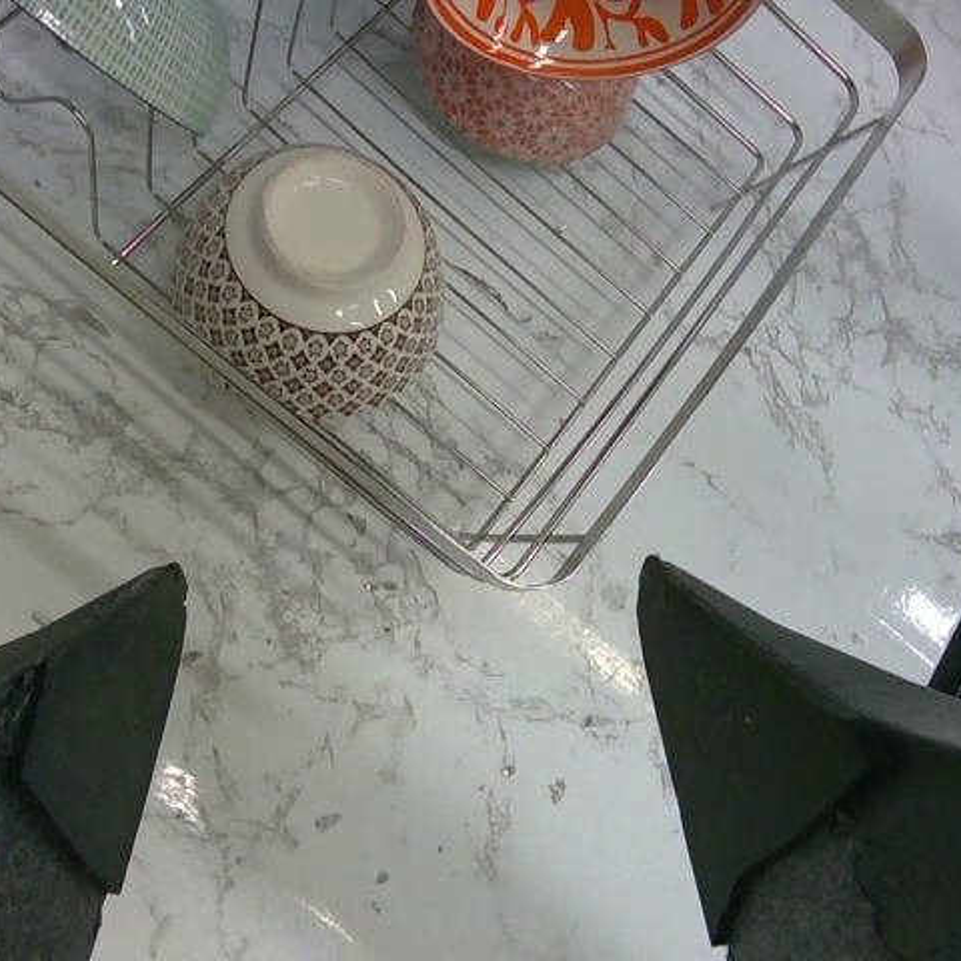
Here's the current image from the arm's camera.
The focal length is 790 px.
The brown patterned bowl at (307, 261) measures 10.4 centimetres across.
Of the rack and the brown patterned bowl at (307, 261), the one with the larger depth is the rack.
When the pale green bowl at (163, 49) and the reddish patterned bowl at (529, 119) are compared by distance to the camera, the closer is the pale green bowl.
